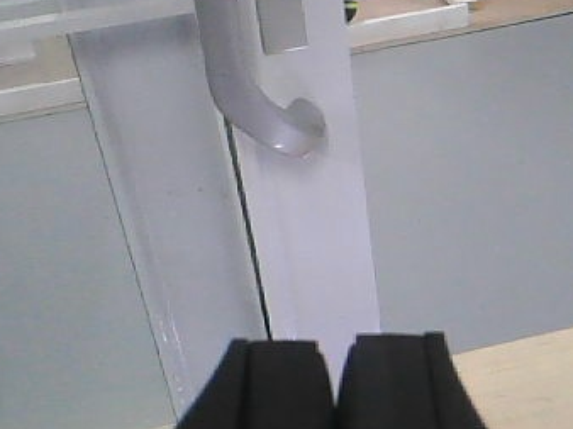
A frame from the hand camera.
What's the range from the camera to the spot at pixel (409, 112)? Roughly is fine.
2.26 meters

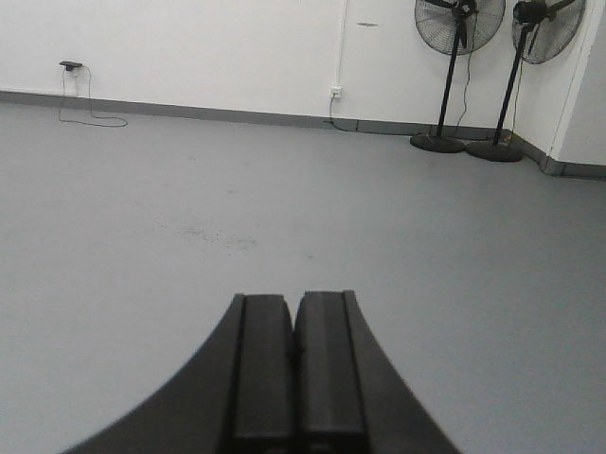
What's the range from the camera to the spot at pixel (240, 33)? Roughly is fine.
3.53 meters

